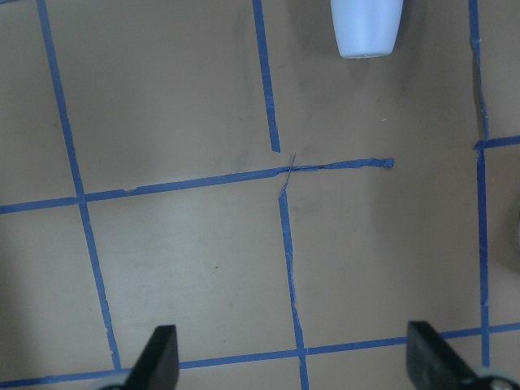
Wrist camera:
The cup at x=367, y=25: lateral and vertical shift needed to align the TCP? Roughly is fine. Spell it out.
nine centimetres right / twenty centimetres up
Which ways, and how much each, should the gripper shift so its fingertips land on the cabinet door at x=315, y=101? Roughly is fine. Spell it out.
cabinet door not visible
